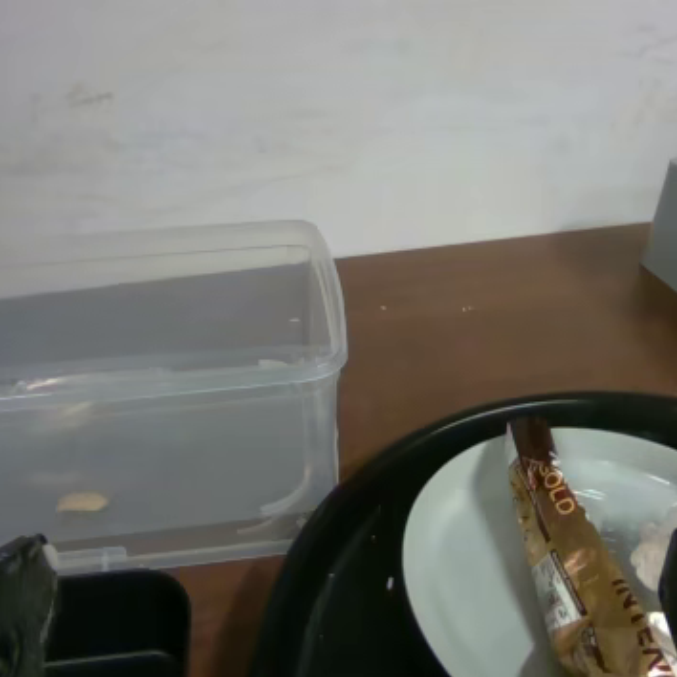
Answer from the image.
1. Do I correct left or right to get aligned with the white plate seen at (628, 477)?
[a] right
[b] left
a
2. Given the gripper's current pointing direction, how far ahead of the fingertips is the white plate seen at (628, 477)?
[a] 70.2 cm
[b] 20.2 cm
[c] 37.6 cm
[d] 10.8 cm
b
